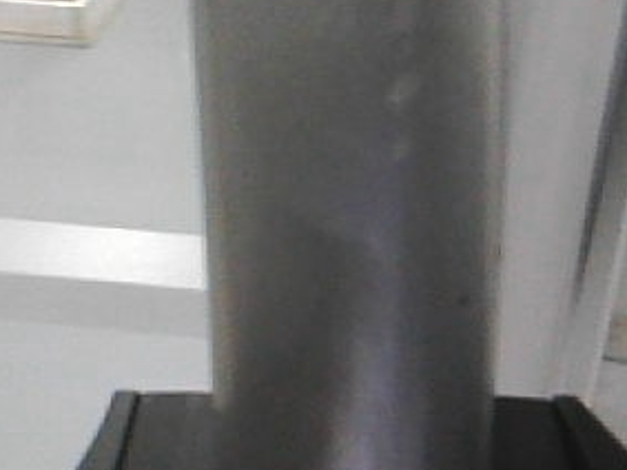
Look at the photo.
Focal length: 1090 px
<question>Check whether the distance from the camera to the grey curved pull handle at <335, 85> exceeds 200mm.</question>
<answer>no</answer>
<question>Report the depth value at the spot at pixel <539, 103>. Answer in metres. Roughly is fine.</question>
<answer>about 0.21m</answer>
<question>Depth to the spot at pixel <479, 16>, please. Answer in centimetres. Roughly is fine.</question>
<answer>about 7cm</answer>
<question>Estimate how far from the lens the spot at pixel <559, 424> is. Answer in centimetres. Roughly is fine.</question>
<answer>about 10cm</answer>
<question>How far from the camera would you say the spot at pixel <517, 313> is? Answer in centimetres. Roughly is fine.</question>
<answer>about 22cm</answer>
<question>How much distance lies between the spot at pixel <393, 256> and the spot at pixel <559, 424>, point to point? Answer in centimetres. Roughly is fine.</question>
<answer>about 3cm</answer>
